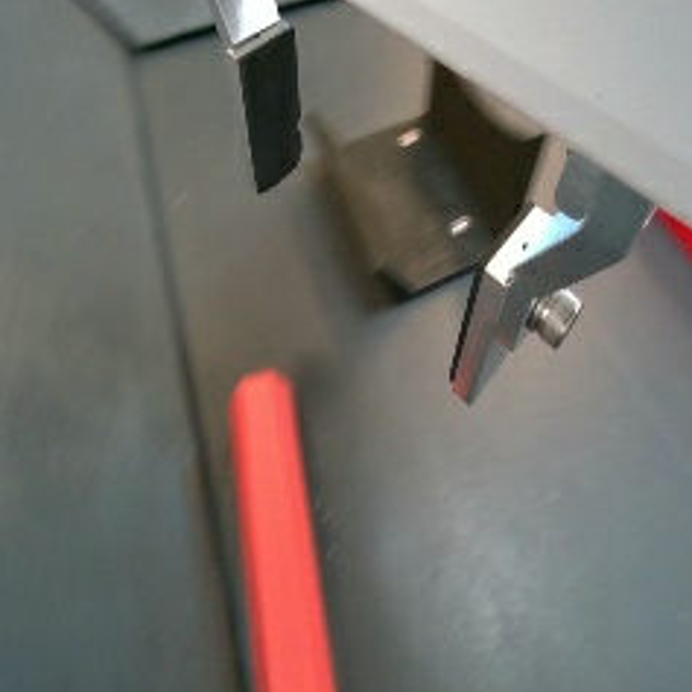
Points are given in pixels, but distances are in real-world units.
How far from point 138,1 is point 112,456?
352mm

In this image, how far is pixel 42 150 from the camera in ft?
0.913

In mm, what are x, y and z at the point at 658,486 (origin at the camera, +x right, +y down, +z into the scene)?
(168, 56, 244)

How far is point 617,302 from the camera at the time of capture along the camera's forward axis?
0.970 feet

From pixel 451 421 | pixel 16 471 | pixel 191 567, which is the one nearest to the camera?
pixel 16 471

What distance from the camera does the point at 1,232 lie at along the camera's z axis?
230 mm

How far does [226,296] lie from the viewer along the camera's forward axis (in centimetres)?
30.2

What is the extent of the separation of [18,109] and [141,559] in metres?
0.232

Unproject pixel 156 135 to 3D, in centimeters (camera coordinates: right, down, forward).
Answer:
(-15.7, -13.0, 37.3)

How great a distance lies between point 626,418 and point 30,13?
1.532ft

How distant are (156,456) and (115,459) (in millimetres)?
21

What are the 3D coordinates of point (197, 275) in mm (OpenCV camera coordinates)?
(-102, -36, 310)

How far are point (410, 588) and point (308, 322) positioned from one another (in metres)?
0.134

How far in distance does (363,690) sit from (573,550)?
0.117m

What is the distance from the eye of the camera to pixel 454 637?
21.5 centimetres

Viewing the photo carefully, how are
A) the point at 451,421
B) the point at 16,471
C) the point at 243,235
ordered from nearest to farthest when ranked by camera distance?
the point at 16,471 < the point at 451,421 < the point at 243,235

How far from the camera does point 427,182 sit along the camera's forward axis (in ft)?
1.094

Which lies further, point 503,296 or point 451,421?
point 451,421

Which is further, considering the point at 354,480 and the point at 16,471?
the point at 354,480

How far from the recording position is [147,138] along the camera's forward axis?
0.371 metres

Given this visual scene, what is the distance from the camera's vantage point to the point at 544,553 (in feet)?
0.756

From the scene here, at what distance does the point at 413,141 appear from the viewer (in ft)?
1.148

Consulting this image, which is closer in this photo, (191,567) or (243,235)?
(191,567)
